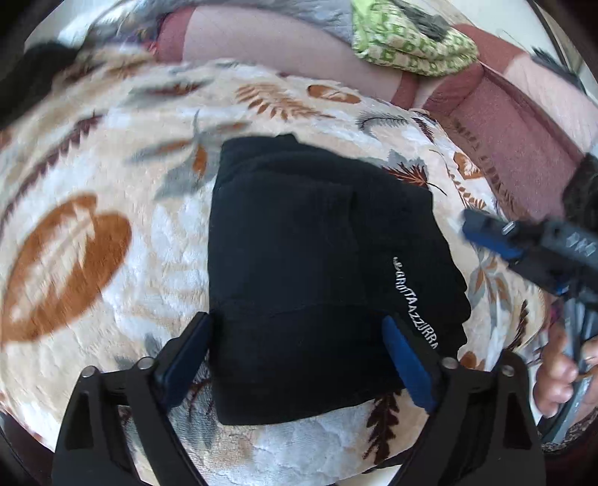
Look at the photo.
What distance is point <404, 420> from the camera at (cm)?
12.1 centimetres.
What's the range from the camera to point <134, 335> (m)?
0.098 metres.
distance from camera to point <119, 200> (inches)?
5.5 inches.
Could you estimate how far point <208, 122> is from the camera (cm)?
22.4 centimetres.
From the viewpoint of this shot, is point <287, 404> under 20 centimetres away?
Yes.
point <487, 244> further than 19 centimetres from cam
No.
